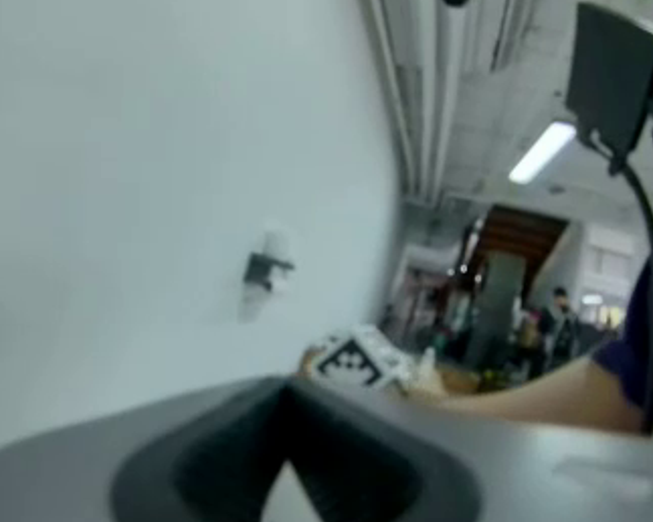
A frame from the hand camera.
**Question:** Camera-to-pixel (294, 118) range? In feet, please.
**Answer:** 3.2

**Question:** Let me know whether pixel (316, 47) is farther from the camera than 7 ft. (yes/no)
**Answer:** no

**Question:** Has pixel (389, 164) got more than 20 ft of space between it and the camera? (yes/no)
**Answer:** no

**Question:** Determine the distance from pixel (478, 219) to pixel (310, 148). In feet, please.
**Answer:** 12.8

